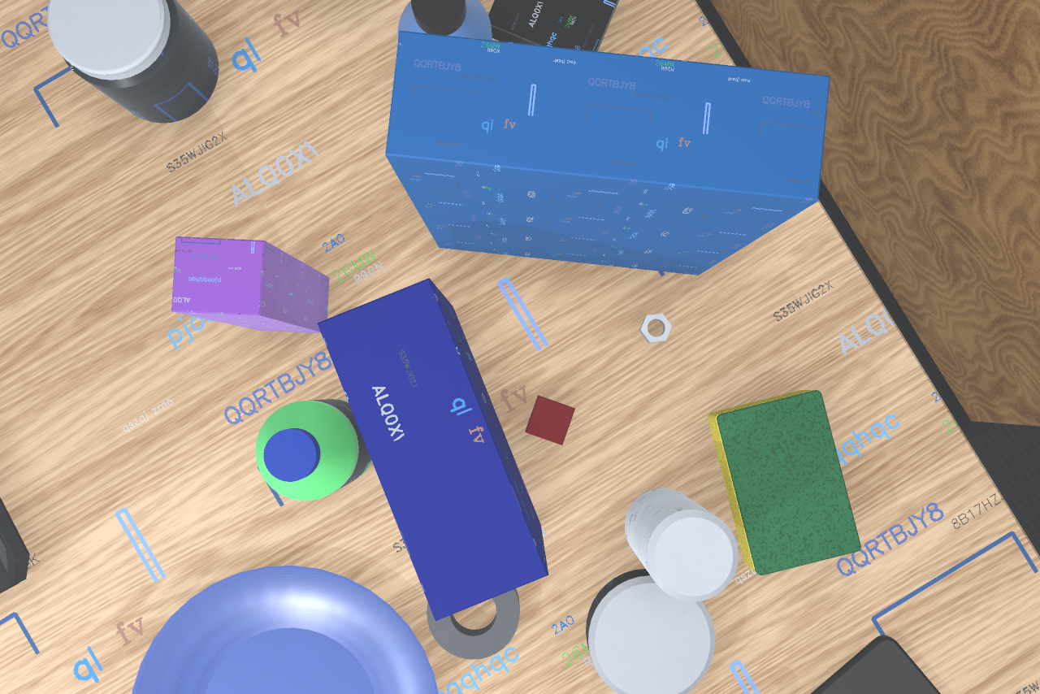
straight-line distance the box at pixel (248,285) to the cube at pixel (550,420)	0.242 meters
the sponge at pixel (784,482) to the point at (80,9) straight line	0.534 meters
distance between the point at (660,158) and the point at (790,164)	0.055 meters
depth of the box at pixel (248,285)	0.546 meters
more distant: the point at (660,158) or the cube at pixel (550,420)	The cube at pixel (550,420)
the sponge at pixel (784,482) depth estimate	0.690 meters
